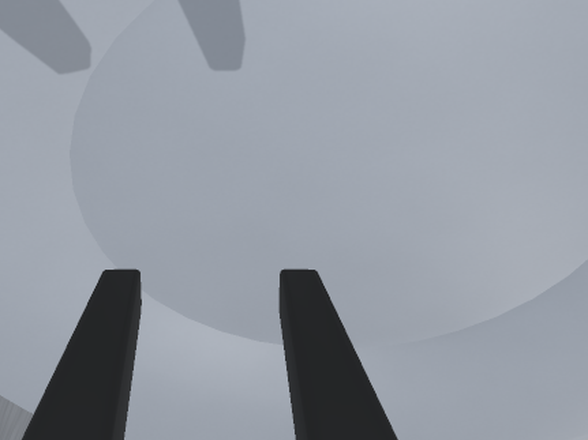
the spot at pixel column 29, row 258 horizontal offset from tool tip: 0.04 metres left
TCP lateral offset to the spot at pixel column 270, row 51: 0.01 metres right
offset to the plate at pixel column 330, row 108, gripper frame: 0.02 metres right, 0.02 metres up, 0.04 metres forward
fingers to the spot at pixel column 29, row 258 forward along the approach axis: 0.05 metres
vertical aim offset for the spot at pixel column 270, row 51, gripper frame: 0.03 metres up
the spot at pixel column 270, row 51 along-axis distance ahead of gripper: 0.03 metres
